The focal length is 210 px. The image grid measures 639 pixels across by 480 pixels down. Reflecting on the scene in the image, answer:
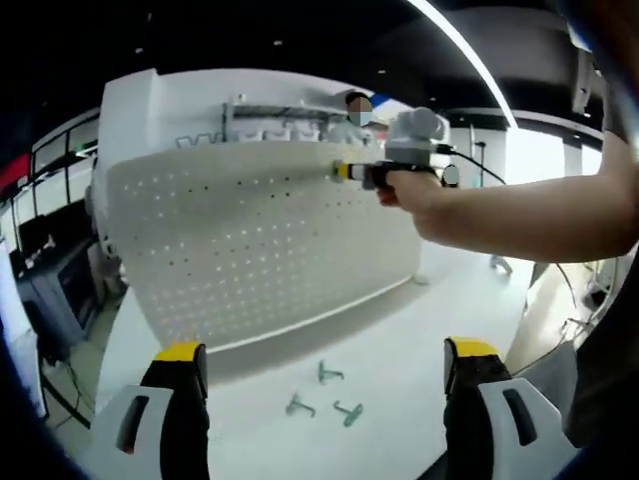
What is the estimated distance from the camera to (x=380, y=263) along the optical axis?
0.520 metres

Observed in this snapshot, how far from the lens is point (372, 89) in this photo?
2.946 meters

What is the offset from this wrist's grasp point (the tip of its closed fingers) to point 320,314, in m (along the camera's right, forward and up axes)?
(-0.001, 0.343, -0.109)

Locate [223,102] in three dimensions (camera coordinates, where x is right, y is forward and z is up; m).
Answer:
(-1.246, 2.016, 1.779)

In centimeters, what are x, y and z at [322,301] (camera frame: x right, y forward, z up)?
(0.1, 45.6, -12.5)

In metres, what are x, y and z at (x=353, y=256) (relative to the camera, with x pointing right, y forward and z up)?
(0.069, 0.462, -0.027)

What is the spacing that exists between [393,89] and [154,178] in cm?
411.3

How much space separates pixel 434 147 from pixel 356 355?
366mm

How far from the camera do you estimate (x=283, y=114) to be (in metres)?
2.311

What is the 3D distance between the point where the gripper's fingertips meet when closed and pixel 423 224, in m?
0.160

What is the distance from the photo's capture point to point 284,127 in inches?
99.28

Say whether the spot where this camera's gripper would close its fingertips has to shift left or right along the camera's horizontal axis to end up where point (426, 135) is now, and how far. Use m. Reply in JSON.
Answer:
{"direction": "right", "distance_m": 0.123}

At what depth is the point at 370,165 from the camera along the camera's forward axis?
0.272m

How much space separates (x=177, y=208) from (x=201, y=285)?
0.431 ft

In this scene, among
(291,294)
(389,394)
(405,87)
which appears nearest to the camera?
(389,394)

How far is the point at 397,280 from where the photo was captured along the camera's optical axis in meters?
0.592

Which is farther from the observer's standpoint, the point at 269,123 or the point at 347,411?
the point at 269,123

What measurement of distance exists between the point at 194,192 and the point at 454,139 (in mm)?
5716

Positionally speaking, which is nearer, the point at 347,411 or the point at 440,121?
the point at 440,121

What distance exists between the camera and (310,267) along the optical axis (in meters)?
0.409

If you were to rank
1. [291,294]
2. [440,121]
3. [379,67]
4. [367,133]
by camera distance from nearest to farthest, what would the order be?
[440,121] < [291,294] < [367,133] < [379,67]

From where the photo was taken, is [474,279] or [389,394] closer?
[389,394]

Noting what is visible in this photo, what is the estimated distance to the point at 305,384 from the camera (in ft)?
0.985

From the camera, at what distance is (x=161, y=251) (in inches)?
10.05

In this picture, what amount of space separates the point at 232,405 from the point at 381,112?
14.111 ft

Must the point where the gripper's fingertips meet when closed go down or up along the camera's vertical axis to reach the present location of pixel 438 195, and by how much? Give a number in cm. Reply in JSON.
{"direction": "up", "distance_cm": 10.2}

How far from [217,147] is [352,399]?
435 millimetres
